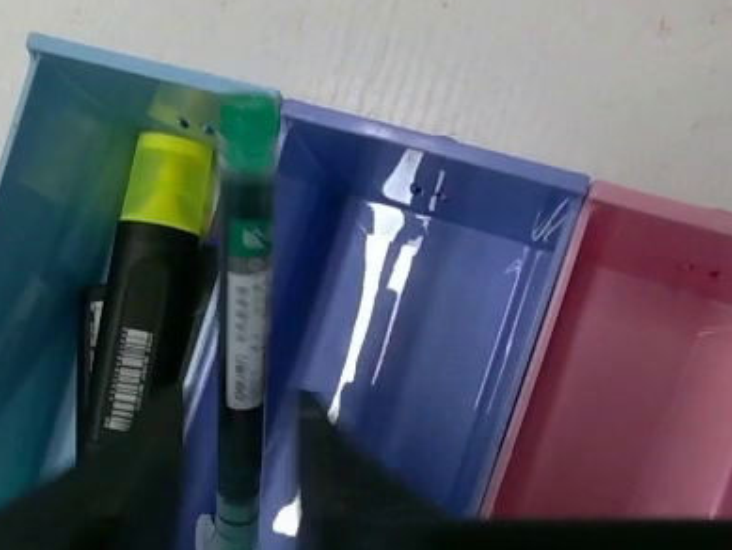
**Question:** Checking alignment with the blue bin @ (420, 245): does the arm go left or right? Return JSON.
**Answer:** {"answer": "right"}

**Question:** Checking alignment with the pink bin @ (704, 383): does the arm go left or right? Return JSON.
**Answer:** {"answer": "right"}

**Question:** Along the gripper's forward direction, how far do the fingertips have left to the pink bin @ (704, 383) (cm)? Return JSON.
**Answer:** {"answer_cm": 4.4}

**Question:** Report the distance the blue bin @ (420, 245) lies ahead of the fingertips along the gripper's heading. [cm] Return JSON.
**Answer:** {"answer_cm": 9.1}

